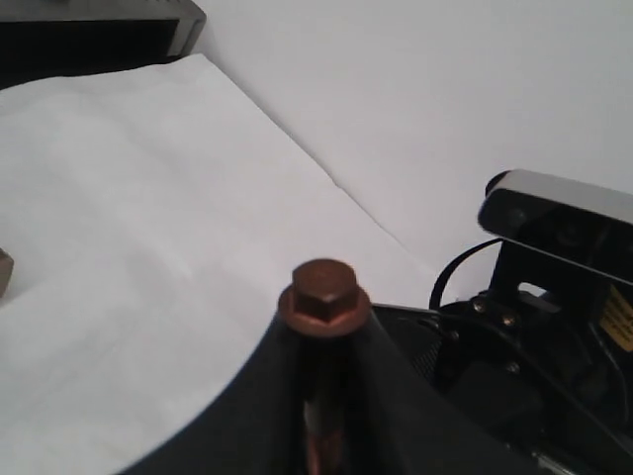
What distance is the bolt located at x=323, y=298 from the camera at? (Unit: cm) 10
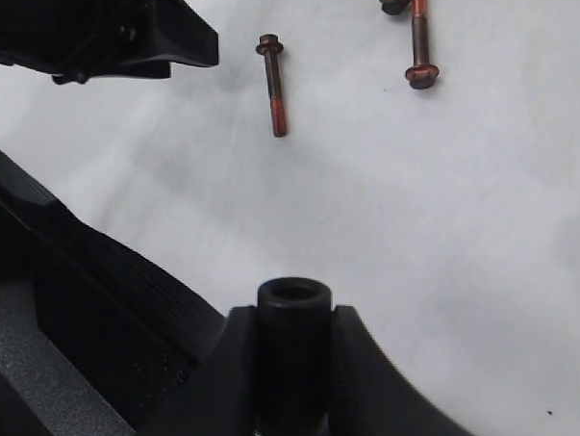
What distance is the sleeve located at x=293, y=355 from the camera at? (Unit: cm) 11
